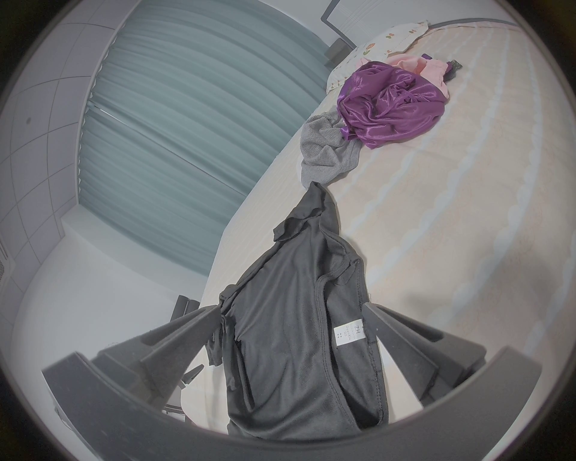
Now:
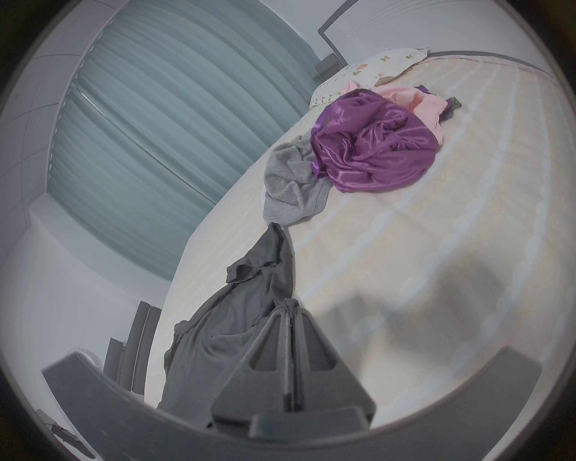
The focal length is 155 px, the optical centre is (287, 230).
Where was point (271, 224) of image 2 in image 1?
[312, 183]
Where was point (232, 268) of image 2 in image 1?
[279, 227]
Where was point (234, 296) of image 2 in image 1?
[281, 254]
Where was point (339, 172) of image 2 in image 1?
[367, 128]
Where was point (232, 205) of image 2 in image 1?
[266, 190]
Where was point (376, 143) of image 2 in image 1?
[393, 100]
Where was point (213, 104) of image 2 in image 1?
[233, 102]
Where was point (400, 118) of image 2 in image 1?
[408, 79]
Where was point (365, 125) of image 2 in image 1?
[381, 88]
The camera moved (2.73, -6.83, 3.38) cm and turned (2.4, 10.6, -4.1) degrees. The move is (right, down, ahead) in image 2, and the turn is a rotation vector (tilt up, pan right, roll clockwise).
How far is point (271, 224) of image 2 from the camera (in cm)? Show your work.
Same point in image 1: (312, 183)
Lens distortion: small
With the camera's turn undone = (312, 183) rotated by (-2.4, -10.6, 4.1) degrees = (286, 191)
Shift in y = 191 - 224 = -33 px
Pixels from centre = 191 - 230 = -39 px
Depth = (focal length * move down - pixels from centre * move ahead) / shift = (155 * (-6.83) - (-39) * 3.38) / (-33) = (-1058.65 - (-131.82)) / (-33) = -926.83 / (-33) = 28.1 cm
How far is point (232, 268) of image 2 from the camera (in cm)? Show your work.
Same point in image 1: (279, 227)
Lens distortion: small
With the camera's turn undone = (279, 227) rotated by (-2.4, -10.6, 4.1) degrees = (250, 232)
Shift in y = 232 - 268 = -36 px
Pixels from centre = 232 - 230 = 2 px
Depth = (focal length * move down - pixels from centre * move ahead) / shift = (155 * (-6.83) - 2 * 3.38) / (-36) = (-1058.65 - 6.76) / (-36) = -1065.41 / (-36) = 29.6 cm
